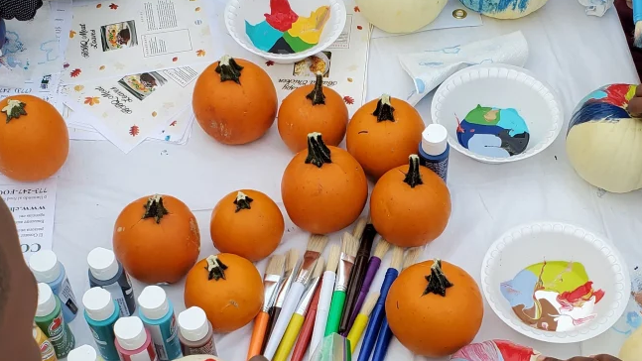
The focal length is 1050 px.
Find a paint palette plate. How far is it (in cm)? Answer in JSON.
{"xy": [555, 283], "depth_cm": 104.9}
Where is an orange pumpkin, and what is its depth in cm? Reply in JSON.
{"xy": [434, 308], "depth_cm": 96.5}
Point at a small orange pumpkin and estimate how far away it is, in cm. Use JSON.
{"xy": [322, 187], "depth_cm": 104.1}
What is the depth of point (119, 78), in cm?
123.6
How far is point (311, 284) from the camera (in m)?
1.05
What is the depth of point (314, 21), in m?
1.26
